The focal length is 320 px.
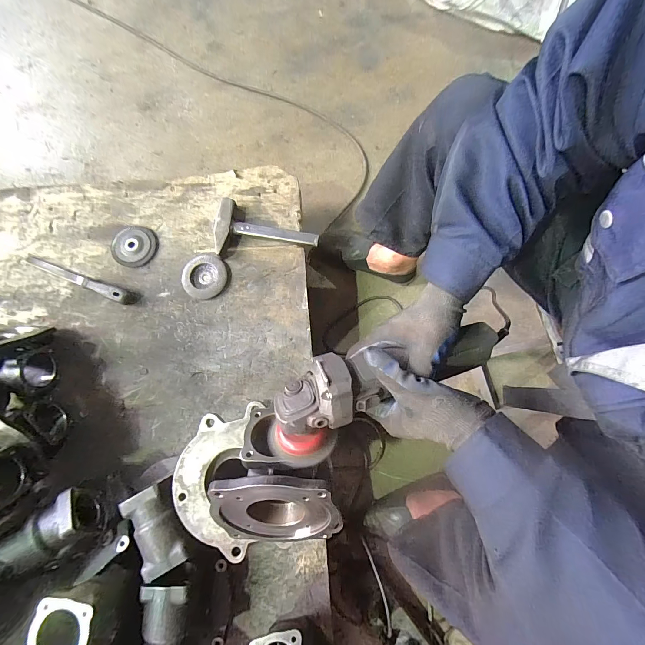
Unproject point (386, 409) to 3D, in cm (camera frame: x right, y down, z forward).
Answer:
(7.2, 9.8, 35.7)

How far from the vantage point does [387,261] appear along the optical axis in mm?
735

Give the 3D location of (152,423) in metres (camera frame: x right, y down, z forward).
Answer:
(-0.337, 0.200, 0.627)

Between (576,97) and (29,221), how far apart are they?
993mm

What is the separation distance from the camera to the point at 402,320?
0.362 m

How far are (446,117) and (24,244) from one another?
2.917 feet

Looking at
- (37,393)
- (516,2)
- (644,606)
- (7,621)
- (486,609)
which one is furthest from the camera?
(516,2)

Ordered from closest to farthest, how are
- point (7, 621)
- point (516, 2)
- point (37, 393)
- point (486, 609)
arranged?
point (486, 609) → point (7, 621) → point (37, 393) → point (516, 2)

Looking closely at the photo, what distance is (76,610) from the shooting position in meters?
0.436

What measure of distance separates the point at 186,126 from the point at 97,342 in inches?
27.97

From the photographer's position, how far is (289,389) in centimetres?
35.3

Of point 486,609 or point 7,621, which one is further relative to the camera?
point 7,621

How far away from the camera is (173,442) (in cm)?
61.6

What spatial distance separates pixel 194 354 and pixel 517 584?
599 millimetres

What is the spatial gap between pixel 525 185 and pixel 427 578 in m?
0.498

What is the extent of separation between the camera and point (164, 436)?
620mm

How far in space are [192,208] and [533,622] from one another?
82.6 centimetres

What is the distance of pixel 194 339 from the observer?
662mm

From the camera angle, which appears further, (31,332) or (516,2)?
(516,2)

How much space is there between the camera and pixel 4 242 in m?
0.716

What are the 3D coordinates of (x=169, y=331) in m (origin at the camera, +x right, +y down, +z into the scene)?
(-0.322, 0.019, 0.666)

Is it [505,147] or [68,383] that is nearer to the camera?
[505,147]

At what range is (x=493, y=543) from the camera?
0.873 feet
